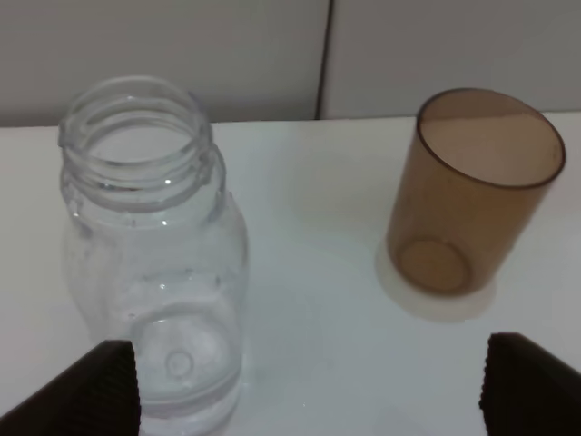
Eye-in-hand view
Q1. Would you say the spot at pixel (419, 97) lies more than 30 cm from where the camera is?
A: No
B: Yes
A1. B

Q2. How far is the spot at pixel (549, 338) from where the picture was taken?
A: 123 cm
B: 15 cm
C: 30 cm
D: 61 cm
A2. C

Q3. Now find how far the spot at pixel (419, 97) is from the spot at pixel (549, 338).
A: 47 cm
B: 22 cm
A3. B

